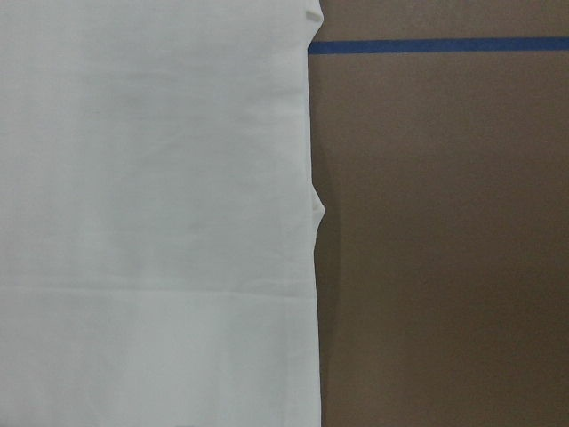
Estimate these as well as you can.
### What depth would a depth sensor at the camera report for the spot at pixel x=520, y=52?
29.1 centimeters

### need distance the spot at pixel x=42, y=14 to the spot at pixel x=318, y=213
26.8 centimeters

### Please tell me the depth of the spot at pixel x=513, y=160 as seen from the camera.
28.3 centimeters

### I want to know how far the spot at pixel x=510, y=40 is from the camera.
29.3 centimeters

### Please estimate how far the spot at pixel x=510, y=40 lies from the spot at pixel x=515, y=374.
23.1 centimeters

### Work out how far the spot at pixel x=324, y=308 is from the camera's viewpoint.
28.2 centimeters

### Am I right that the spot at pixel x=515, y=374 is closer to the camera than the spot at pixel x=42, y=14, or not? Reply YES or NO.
YES

